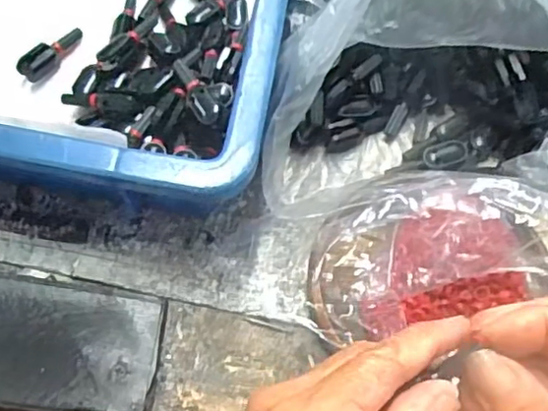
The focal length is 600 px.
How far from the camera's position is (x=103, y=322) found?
0.28 meters

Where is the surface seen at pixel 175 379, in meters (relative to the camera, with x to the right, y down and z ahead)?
(-0.048, 0.083, 0.280)

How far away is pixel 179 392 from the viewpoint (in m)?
0.28

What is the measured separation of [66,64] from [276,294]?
0.17 metres

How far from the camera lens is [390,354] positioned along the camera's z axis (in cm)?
20.2

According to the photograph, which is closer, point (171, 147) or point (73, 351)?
point (73, 351)

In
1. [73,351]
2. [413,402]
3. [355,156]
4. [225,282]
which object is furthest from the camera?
[355,156]

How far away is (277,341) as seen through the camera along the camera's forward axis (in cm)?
29.2

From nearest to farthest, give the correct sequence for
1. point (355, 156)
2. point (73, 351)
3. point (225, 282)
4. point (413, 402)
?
point (413, 402), point (73, 351), point (225, 282), point (355, 156)

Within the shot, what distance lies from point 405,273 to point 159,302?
11.7 centimetres

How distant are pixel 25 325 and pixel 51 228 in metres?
0.06

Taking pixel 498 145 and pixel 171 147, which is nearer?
pixel 171 147

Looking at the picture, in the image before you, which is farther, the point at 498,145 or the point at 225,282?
the point at 498,145

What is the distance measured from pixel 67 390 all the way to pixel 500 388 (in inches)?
7.14

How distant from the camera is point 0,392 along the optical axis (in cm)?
26.3

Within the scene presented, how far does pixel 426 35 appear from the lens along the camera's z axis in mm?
304

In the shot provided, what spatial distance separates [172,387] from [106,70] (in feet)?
0.55

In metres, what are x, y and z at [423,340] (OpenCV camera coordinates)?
(0.051, 0.047, 0.210)

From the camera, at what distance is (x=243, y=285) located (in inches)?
11.84

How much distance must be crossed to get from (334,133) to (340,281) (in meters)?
0.09

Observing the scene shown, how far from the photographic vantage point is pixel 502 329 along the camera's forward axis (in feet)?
0.70

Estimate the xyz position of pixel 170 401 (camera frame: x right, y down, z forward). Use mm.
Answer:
(-49, 93, 276)

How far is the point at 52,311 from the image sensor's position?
10.84 inches
